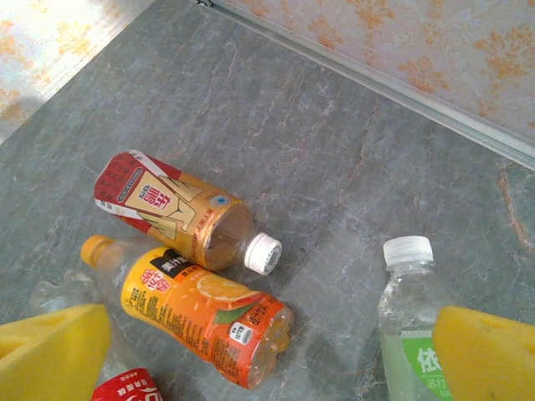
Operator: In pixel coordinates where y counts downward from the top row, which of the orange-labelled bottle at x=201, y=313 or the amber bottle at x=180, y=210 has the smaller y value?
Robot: the amber bottle
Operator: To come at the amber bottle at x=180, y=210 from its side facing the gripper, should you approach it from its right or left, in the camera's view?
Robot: right
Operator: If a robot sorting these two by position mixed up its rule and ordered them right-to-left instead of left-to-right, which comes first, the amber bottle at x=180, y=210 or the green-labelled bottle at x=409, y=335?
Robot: the green-labelled bottle
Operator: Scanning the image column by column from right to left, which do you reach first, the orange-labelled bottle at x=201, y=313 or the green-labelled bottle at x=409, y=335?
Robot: the green-labelled bottle
